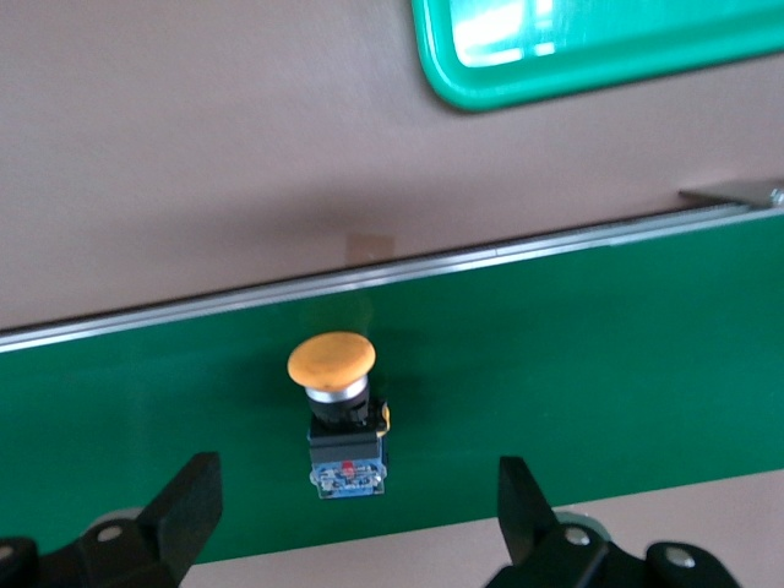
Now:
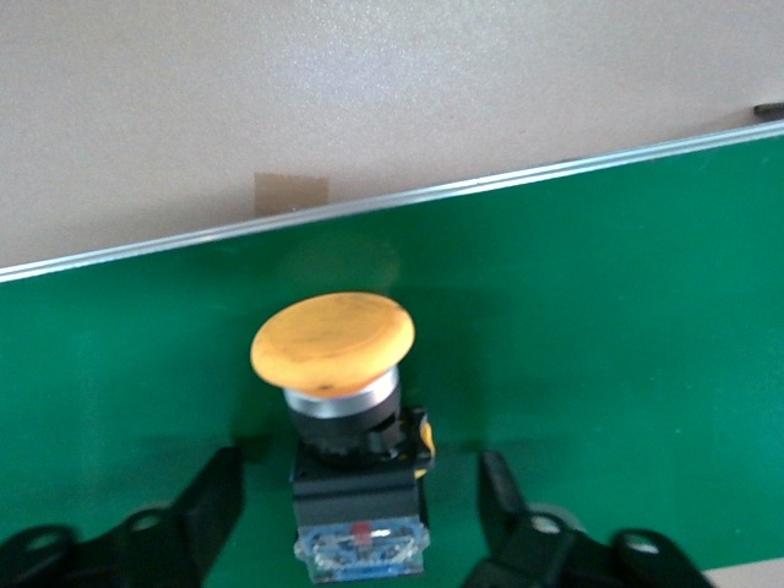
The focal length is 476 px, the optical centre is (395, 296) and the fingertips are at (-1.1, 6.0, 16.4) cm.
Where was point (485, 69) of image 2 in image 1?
[500, 170]
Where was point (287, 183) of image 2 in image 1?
[368, 239]
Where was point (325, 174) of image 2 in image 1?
[393, 233]
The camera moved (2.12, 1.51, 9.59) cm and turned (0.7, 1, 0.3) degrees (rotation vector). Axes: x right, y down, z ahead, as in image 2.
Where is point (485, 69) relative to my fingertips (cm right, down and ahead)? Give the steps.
Match in image 1: (500, 170)
Lens distortion: small
Corrected for the turn = (500, 170) rotated by (-0.7, -1, -0.3) degrees = (490, 176)
Parallax in y = 176 - 69 = 107 px
Pixels from centre = 176 - 296 = -120 px
Depth = (focal length * move down - pixels from centre * move ahead) / parallax = (476 * 1.51 - (-120) * 9.59) / 107 = (718.76 - (-1150.8)) / 107 = 1869.56 / 107 = 17.5 cm
Right of the camera = (x - centre x) * depth / focal length = (485 - 395) * 17.5 / 476 = 3.3 cm
Down from the camera = (y - centre y) * depth / focal length = (69 - 296) * 17.5 / 476 = -8.3 cm
From the fingertips = (right, down, depth) - fingertips = (3.3, -8.3, 17.5) - (-1.1, 6.0, 16.4) = (4.4, -14.3, 1.1) cm
Between the fingers? no
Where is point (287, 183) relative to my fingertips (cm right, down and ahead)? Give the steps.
Match in image 1: (368, 239)
Lens distortion: small
Corrected for the turn = (368, 239) rotated by (-0.7, -1, -0.3) degrees = (359, 245)
Parallax in x = 359 - 287 = 72 px
Pixels from centre = 359 - 395 = -36 px
Depth = (focal length * move right - pixels from centre * move ahead) / parallax = (476 * 2.12 - (-36) * 9.59) / 72 = (1009.12 - (-345.24)) / 72 = 1354.36 / 72 = 18.8 cm
Right of the camera = (x - centre x) * depth / focal length = (287 - 395) * 18.8 / 476 = -4.3 cm
Down from the camera = (y - centre y) * depth / focal length = (183 - 296) * 18.8 / 476 = -4.5 cm
From the fingertips = (right, down, depth) - fingertips = (-4.3, -4.5, 18.8) - (-1.1, 6.0, 16.4) = (-3.2, -10.5, 2.4) cm
Between the fingers? no
